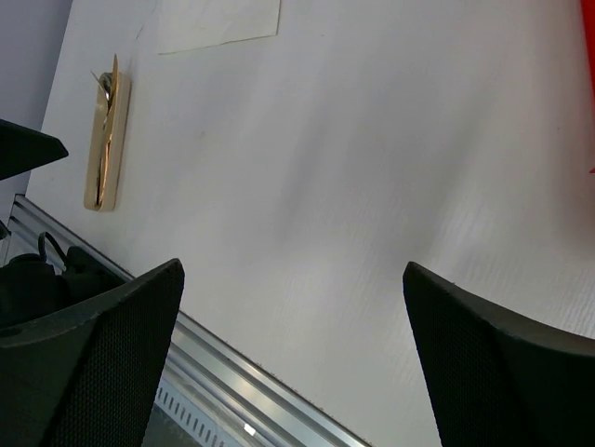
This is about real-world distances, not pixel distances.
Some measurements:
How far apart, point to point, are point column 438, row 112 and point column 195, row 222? around 299 millimetres
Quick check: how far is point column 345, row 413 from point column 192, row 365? around 201 millimetres
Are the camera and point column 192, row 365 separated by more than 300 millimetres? yep
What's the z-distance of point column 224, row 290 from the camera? around 427 millimetres
